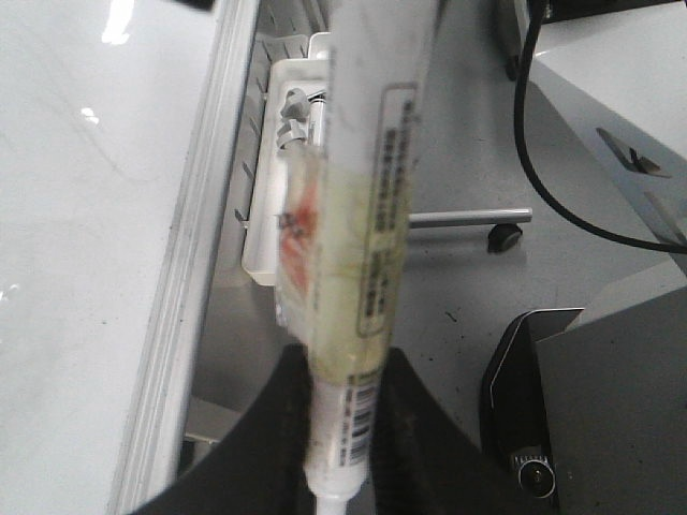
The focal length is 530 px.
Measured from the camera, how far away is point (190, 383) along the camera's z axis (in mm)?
196

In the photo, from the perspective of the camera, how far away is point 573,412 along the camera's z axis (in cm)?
73.6

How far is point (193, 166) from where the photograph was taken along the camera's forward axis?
238mm

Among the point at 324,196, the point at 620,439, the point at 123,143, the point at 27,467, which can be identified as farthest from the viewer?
the point at 620,439

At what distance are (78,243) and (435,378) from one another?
99.6 cm

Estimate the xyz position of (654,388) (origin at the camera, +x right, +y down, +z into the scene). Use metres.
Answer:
(0.307, 0.151, 0.529)

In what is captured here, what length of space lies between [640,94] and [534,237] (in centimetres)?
87.6

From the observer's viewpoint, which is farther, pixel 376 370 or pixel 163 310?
pixel 163 310

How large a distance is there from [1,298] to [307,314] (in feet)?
0.431

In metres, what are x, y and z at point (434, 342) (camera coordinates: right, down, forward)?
(0.193, 0.229, 1.137)

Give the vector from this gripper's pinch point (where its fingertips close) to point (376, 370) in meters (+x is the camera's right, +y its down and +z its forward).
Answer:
(0.006, -0.009, -0.021)

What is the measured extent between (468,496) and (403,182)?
42 mm

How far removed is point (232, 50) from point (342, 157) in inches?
8.72

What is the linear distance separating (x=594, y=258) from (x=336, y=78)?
120.7 centimetres

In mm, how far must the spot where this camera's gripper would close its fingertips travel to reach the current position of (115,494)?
109

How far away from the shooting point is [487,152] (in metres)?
1.302

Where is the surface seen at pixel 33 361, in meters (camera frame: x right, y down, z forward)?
(-0.102, 0.041, 0.175)

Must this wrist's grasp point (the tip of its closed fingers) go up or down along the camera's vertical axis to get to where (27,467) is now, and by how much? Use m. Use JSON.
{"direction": "down", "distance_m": 0.038}

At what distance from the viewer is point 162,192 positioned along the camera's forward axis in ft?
0.735

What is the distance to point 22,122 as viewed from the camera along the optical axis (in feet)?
0.646

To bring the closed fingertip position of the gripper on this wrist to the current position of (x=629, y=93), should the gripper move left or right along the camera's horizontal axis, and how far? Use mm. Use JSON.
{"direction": "right", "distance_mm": 189}

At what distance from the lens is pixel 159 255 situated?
0.213 meters

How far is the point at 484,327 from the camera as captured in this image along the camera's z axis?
1122 millimetres

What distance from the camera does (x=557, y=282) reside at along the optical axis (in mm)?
1136

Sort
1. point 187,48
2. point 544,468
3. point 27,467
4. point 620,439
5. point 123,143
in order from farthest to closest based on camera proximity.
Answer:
point 544,468 > point 620,439 > point 187,48 > point 123,143 > point 27,467

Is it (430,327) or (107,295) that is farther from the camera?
(430,327)

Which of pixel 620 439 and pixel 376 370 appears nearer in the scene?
pixel 376 370
